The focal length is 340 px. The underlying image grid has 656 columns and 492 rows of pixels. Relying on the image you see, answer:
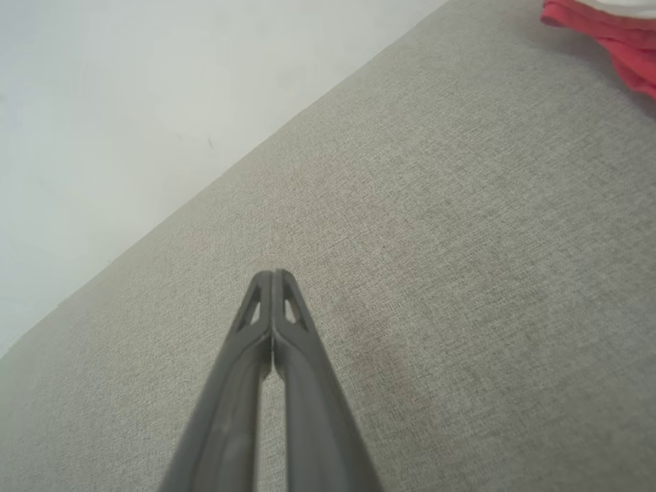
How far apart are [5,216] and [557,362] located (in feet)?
2.667

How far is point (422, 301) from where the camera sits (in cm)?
15.6

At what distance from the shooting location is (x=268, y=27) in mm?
498

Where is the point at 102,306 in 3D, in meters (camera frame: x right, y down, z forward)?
(-0.245, 0.065, 0.333)

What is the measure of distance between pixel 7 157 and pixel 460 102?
682 mm

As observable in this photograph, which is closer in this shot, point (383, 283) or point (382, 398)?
point (382, 398)

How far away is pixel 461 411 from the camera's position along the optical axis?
4.90 inches

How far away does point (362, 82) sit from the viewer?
0.343 meters

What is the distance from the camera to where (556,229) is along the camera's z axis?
0.489 ft

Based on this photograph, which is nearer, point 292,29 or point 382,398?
point 382,398

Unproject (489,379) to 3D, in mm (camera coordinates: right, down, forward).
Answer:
(59, 49, 127)

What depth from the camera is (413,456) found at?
4.81 inches

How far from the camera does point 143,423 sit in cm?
19.1

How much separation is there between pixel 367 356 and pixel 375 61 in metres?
0.329

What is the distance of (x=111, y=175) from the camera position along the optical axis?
1.836ft

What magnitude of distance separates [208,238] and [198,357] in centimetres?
12.3

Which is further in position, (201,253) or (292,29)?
(292,29)

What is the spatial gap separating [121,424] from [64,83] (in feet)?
1.730

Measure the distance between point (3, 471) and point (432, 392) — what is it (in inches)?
14.57

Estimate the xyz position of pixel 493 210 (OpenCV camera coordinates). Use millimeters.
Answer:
(77, -16, 168)

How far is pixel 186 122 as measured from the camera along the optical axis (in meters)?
0.541

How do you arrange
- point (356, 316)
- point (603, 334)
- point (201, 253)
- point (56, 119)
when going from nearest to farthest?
point (603, 334) → point (356, 316) → point (201, 253) → point (56, 119)

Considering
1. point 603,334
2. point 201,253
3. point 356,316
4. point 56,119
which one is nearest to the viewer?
point 603,334
